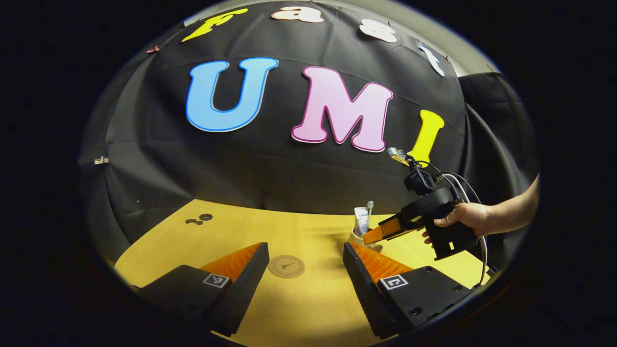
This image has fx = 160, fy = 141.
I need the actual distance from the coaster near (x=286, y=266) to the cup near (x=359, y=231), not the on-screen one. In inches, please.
About 8.3 inches.

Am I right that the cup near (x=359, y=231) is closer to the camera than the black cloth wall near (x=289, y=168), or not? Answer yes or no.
Yes.

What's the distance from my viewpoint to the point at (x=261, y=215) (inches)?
About 21.5 inches.

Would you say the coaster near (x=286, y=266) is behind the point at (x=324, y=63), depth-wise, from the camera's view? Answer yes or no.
No.

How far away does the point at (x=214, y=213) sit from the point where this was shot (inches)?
About 18.9 inches.

